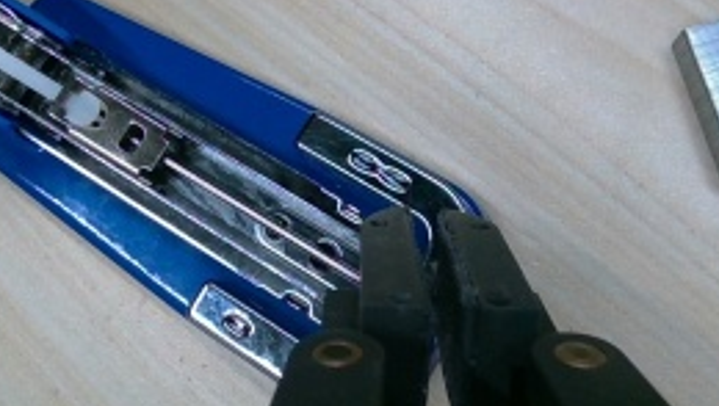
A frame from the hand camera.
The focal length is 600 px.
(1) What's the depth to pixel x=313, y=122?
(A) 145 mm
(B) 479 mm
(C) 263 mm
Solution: A
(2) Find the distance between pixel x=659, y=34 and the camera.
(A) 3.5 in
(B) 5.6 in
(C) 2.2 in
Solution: B
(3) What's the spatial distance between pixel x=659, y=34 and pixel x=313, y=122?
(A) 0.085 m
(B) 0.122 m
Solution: A
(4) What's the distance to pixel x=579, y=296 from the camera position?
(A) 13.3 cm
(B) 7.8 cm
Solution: A
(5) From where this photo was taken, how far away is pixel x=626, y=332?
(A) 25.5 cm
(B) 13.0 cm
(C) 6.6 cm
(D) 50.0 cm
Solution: B
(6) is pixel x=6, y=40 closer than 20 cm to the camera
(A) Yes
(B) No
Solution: A
